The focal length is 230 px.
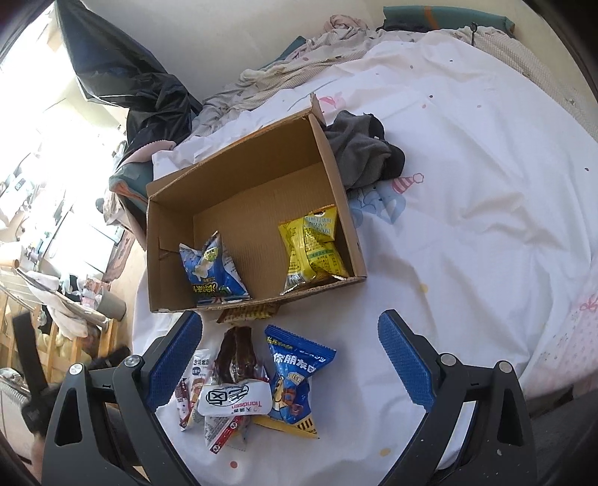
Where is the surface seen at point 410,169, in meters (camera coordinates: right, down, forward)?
(0.177, -0.116, 0.289)

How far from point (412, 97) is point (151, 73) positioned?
107.1 cm

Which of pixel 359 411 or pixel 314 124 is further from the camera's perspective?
pixel 314 124

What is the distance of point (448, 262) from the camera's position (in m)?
0.204

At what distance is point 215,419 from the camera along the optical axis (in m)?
0.166

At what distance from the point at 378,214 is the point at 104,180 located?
10.758 feet

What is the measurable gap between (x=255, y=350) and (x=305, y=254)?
0.139 m

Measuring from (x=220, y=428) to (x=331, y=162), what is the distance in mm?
292

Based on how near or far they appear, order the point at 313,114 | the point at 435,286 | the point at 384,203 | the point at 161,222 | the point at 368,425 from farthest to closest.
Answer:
1. the point at 161,222
2. the point at 384,203
3. the point at 313,114
4. the point at 435,286
5. the point at 368,425

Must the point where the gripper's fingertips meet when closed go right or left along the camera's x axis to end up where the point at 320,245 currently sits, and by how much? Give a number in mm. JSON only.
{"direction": "right", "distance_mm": 32}

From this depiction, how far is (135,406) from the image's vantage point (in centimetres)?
4.4

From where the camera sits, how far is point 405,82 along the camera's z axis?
41.1cm

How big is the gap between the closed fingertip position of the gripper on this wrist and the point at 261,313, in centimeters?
15.8

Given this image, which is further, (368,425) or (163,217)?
(163,217)

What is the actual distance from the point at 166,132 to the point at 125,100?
0.423 metres

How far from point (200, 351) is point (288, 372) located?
0.185m

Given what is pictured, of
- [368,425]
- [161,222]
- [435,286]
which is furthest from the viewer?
[161,222]

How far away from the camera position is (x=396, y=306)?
0.723ft

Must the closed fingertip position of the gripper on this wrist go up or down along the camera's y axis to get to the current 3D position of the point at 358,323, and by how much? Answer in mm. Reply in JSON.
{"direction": "down", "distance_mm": 44}

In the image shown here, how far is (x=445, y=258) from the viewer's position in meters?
0.209

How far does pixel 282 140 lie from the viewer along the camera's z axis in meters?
0.257

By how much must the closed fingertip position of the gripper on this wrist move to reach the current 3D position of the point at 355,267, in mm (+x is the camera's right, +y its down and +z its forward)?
(52, -21, 52)

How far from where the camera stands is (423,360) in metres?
0.066

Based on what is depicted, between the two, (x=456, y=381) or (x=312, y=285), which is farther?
(x=312, y=285)

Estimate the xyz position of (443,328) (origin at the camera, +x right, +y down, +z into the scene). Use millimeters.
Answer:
(151, 78, 179)

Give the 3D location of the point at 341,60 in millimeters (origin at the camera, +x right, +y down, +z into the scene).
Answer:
(191, -696, 625)

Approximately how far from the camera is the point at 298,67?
691 mm
